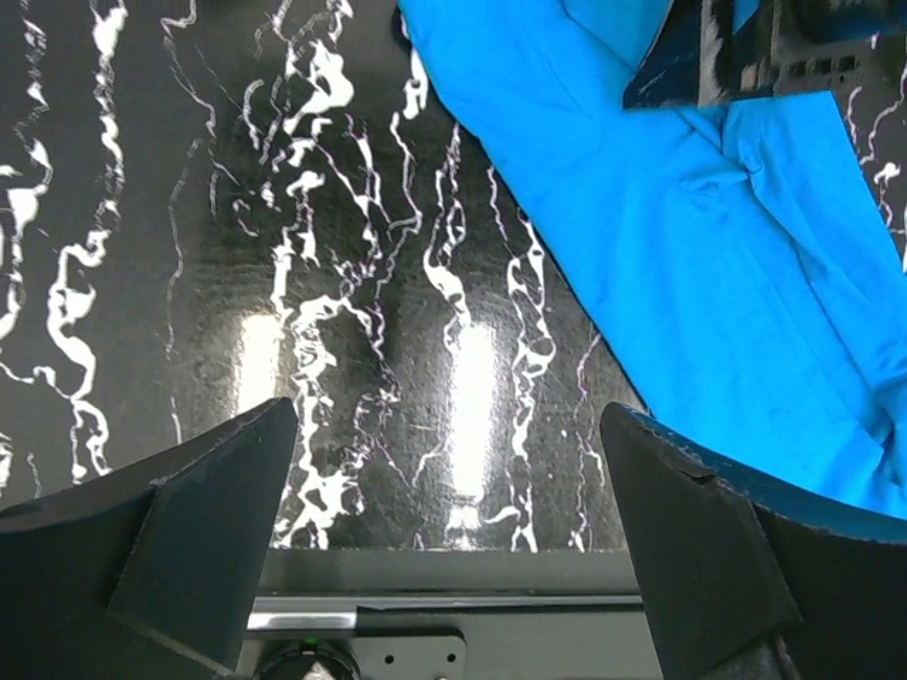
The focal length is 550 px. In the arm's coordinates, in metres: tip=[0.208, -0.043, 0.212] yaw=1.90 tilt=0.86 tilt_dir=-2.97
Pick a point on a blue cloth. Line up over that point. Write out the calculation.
Blue cloth: at (719, 240)
Where the gripper would land: (396, 370)
Error right in the picture ≈ 0.221 m
Error up in the picture ≈ 0.089 m
Picture right, in the arm's axes = (cos(yaw), sin(yaw)) = (cos(1.90), sin(1.90)) = (-0.323, 0.946)
Picture up, in the arm's axes = (-sin(yaw), cos(yaw)) = (-0.946, -0.323)
Move = error right · picture right + error up · picture up = 0.221 · (-0.323, 0.946) + 0.089 · (-0.946, -0.323) = (-0.156, 0.180) m
Target = tip + move = (0.208, -0.043) + (-0.156, 0.180) = (0.052, 0.137) m
Distance to move = √((-0.156)² + 0.180²) = 0.238 m
Lined up to begin with (within 0.02 m)? 0.238 ≥ 0.02, so no
